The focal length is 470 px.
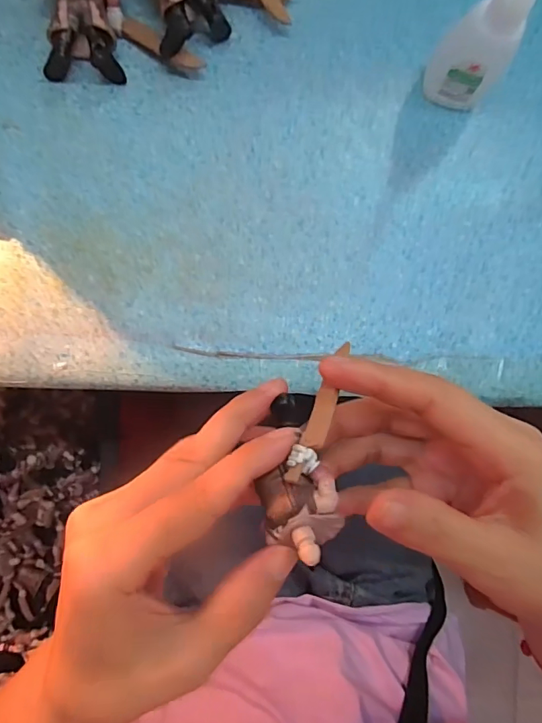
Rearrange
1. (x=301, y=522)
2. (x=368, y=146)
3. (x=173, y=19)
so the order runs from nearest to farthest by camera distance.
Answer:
(x=301, y=522)
(x=173, y=19)
(x=368, y=146)

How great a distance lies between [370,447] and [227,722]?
29.2 cm

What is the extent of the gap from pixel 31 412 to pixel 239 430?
1.248 ft

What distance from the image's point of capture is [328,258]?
25.9cm

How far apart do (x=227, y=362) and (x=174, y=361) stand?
0.028m

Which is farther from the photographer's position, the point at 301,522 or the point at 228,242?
the point at 228,242

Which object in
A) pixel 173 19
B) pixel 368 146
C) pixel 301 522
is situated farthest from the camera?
pixel 368 146

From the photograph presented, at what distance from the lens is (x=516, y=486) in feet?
0.524

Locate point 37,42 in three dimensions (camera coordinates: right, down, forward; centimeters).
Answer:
(-11.9, -16.1, 25.6)

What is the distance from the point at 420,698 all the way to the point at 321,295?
1.165 feet

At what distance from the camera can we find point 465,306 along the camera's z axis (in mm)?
265

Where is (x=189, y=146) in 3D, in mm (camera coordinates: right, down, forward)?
(-43, -110, 257)

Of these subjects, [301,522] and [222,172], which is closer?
[301,522]

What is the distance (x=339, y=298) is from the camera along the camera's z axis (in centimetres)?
25.9

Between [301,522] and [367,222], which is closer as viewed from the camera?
[301,522]

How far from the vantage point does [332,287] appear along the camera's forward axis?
0.259 m

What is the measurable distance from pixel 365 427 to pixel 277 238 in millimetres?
120

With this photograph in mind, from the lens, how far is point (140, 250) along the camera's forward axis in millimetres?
251

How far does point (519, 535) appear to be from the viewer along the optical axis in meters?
0.157

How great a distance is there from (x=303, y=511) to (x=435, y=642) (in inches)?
14.61

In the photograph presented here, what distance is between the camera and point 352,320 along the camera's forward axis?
0.258 m

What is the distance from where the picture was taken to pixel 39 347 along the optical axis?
24.1cm

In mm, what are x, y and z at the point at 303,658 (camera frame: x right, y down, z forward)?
(27, 244, 358)
